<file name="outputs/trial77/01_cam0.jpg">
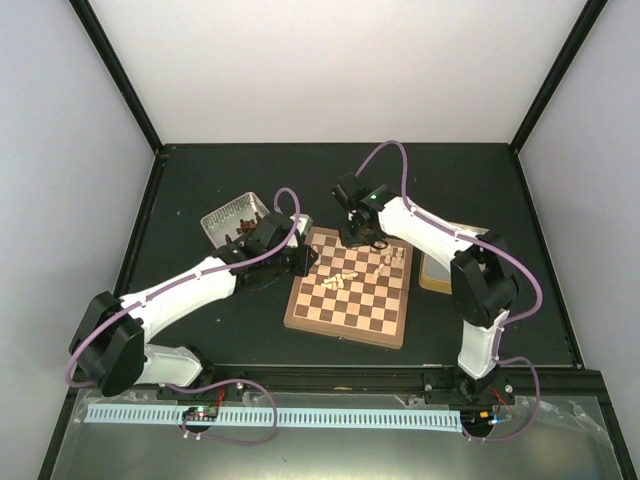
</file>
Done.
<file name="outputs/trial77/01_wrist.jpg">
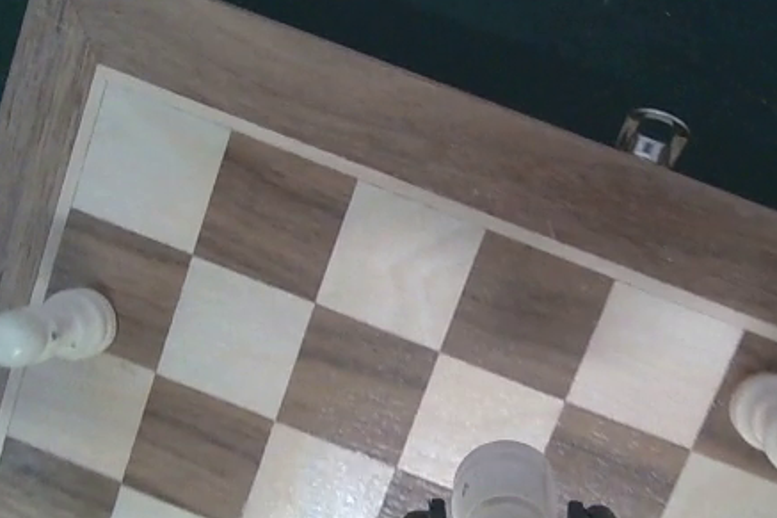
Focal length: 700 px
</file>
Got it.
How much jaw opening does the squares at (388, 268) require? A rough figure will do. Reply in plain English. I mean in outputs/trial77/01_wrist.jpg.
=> 0.03 metres wide.
